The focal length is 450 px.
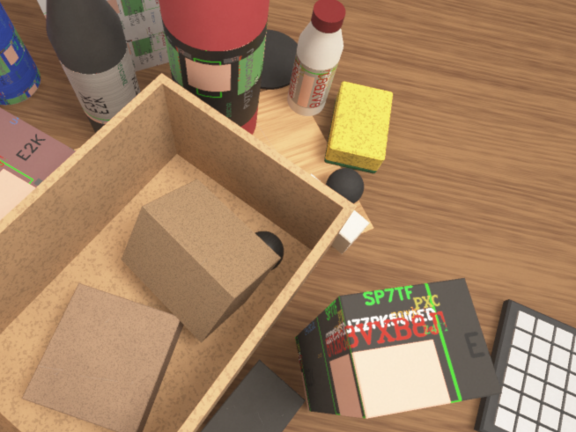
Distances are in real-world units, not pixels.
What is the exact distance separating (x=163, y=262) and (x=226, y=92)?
16.1 centimetres

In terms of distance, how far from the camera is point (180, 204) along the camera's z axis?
1.198 ft

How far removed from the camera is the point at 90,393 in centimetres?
35.2

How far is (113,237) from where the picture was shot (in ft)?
1.437

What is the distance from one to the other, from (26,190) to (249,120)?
0.761ft

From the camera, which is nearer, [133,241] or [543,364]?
[133,241]

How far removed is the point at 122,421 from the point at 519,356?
359mm

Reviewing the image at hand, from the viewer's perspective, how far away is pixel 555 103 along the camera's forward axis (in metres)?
0.580

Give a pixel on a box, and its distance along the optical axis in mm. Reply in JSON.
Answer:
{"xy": [251, 420], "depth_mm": 355}

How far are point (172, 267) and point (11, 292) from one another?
0.467ft

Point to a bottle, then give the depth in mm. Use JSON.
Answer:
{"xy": [316, 58], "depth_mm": 440}

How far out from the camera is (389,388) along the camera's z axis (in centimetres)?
24.3

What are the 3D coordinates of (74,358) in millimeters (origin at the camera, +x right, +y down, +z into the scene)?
(-176, 118, 360)

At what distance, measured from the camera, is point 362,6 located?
0.605 m

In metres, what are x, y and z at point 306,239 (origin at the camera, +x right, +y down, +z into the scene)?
(0.018, 0.024, 0.447)

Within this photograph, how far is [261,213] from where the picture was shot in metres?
0.466

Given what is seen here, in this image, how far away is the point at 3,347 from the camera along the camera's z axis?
387mm
